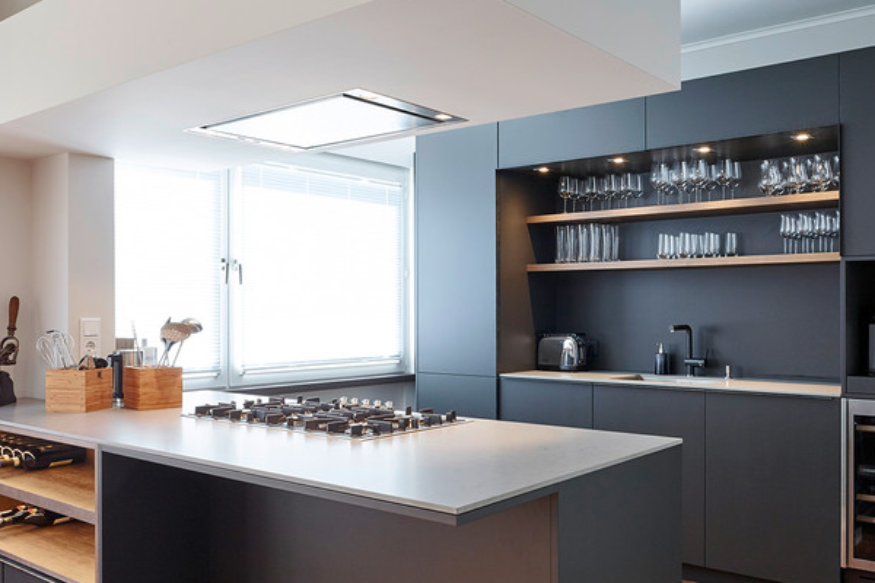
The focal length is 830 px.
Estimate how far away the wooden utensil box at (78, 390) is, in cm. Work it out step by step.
Edge pixels: (45, 390), (112, 390)
Real size ≈ 23.9 cm
Size in the image = 112 - 45 = 67 px
Depth = focal length * real size / size in the image = 830 * 23.9 / 67 = 296.1 cm
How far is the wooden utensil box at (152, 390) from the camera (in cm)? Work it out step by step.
Edge pixels: (122, 387), (182, 387)
Real size ≈ 22.3 cm
Size in the image = 182 - 122 = 60 px
Depth = focal length * real size / size in the image = 830 * 22.3 / 60 = 308.5 cm
